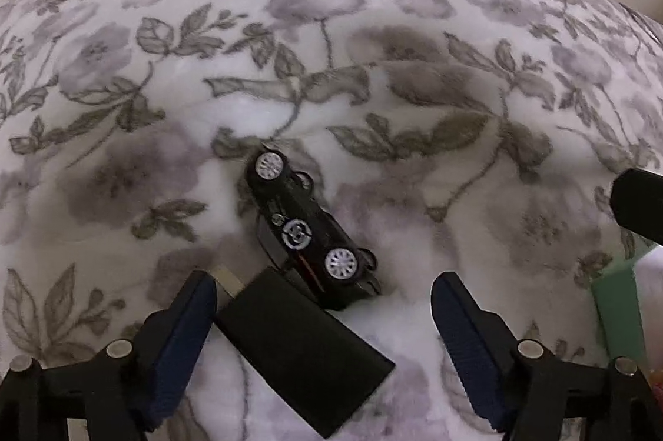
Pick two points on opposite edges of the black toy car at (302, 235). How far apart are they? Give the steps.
Actual size ≈ 2.7 cm
Endpoints: (271, 260), (330, 214)
Apparent size = sqrt((330 - 271)^2 + (260 - 214)^2) = 75 px
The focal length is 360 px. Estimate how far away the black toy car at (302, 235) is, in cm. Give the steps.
Depth = focal length * actual size / apparent size = 360 * 2.7 / 75 = 13.0 cm
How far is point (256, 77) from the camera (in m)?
0.19
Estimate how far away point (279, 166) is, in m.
0.13
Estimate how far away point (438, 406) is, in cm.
11.8
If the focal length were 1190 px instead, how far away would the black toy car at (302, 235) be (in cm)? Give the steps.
Depth = focal length * actual size / apparent size = 1190 * 2.7 / 75 = 42.8 cm
